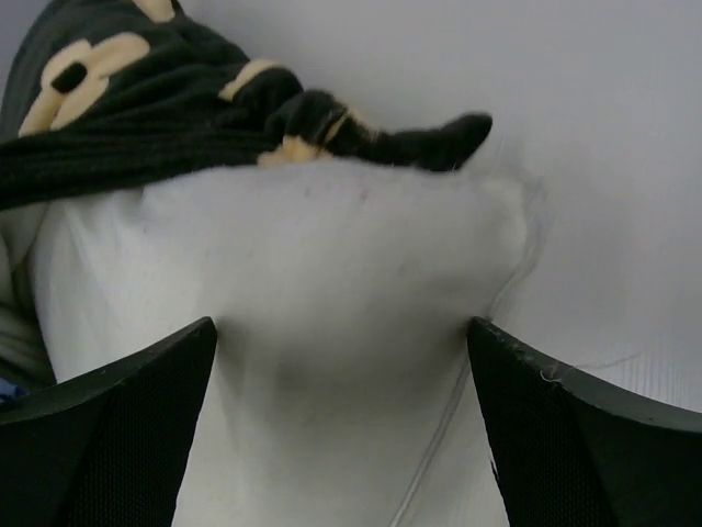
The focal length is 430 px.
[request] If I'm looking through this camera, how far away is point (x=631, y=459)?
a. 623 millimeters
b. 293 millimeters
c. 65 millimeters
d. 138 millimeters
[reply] c.
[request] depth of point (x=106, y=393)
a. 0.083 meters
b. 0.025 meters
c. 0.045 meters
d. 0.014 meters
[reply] a.
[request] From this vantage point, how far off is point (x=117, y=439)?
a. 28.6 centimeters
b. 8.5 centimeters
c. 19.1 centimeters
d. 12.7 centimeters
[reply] b.
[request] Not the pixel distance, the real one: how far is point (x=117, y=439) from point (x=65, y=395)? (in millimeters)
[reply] 13 millimeters
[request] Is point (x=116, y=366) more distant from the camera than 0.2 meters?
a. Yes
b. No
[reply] b.
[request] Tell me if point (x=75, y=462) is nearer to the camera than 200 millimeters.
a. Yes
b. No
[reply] a.
